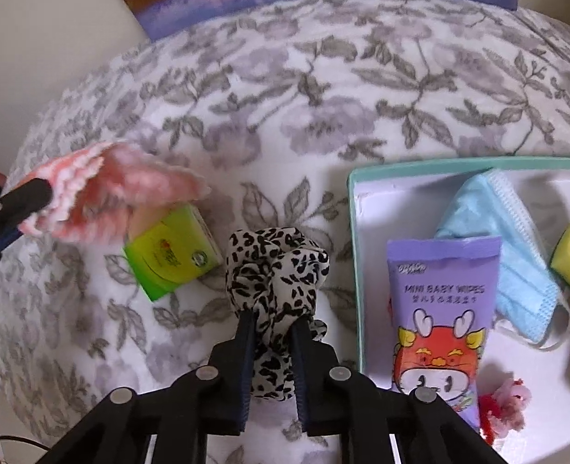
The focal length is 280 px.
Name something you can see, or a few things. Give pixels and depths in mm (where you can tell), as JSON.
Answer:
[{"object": "green tissue pack", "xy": [172, 259], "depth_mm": 180}, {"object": "blue face mask", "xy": [519, 259]}, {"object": "leopard-print scrunchie", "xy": [275, 270], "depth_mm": 124}, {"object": "teal-rimmed white tray", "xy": [374, 266], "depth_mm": 165}, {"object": "small pink flower", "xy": [506, 403]}]

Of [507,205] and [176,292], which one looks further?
[176,292]

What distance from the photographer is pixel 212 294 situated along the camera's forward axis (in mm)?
192

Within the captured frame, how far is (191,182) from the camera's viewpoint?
0.614 feet

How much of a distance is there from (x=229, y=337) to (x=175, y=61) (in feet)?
1.153

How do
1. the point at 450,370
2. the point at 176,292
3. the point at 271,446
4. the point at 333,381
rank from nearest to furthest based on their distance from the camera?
the point at 333,381, the point at 450,370, the point at 271,446, the point at 176,292

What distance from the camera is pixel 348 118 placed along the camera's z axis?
207 millimetres

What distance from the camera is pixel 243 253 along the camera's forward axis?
0.140 meters

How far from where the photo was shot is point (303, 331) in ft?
0.345

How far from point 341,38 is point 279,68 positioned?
74 mm

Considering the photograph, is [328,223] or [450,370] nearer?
[450,370]

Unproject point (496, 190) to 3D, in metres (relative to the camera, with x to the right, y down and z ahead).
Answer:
(0.127, -0.027, 0.134)

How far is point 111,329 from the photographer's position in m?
0.209

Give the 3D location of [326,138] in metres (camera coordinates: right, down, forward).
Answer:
(0.032, -0.071, 0.206)

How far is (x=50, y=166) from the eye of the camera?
0.117 meters

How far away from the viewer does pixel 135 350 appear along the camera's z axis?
195 mm

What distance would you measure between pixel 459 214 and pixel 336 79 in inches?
6.42

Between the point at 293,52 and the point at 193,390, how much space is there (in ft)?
0.915
